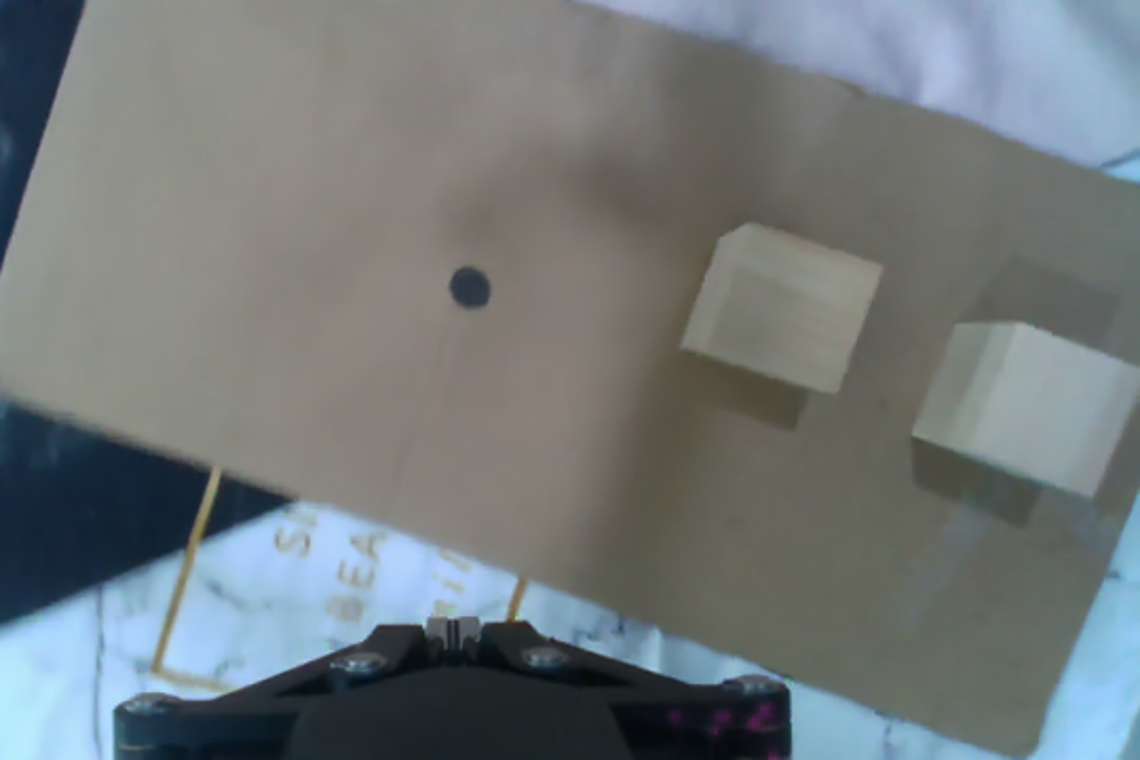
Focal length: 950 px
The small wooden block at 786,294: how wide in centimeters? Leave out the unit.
7.2
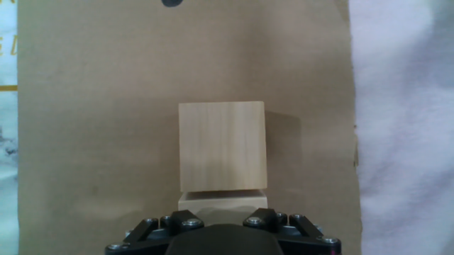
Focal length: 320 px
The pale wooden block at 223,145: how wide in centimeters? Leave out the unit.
5.9
